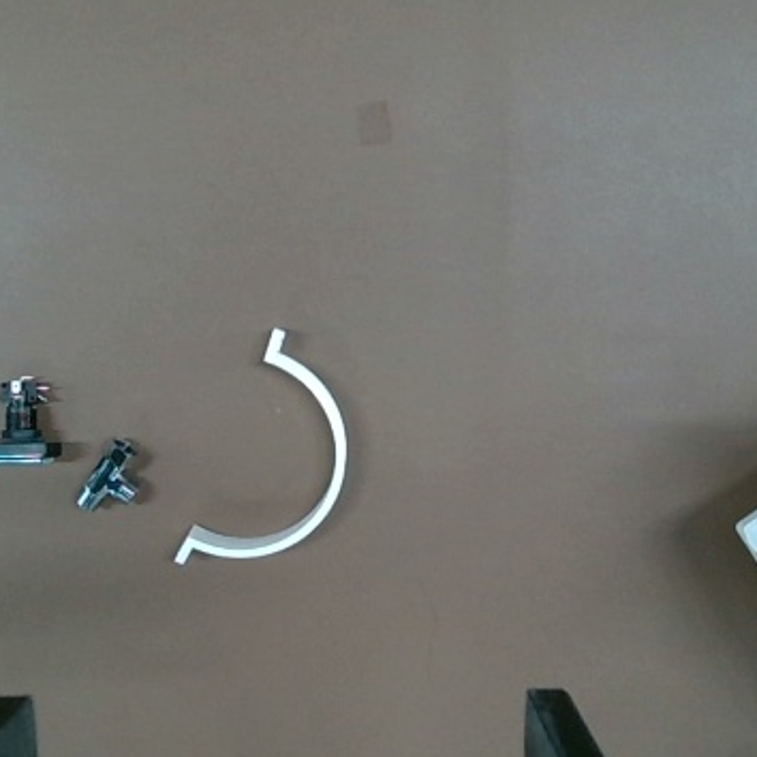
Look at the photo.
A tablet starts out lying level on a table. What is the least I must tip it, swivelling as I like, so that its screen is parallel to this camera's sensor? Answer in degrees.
Approx. 6°.
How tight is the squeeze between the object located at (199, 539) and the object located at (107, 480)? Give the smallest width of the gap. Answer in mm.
Approx. 49 mm.
